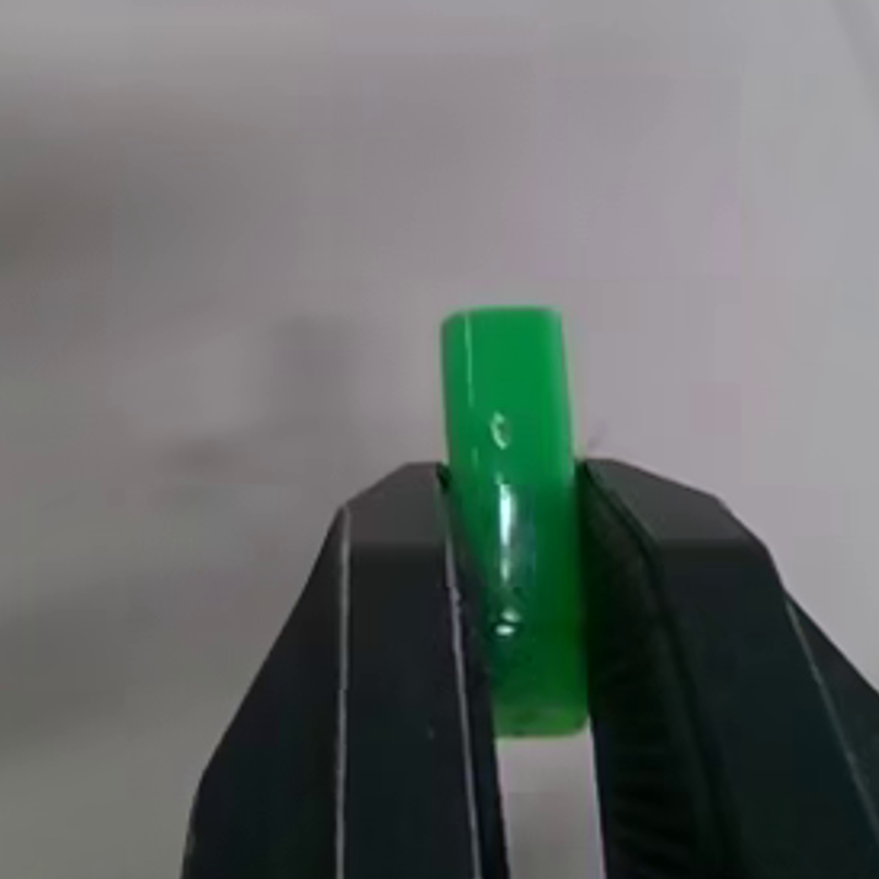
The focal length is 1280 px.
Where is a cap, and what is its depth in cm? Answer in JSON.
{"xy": [514, 437], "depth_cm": 9.6}
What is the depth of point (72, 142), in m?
0.144
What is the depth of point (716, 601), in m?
0.073
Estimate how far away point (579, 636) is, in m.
0.092
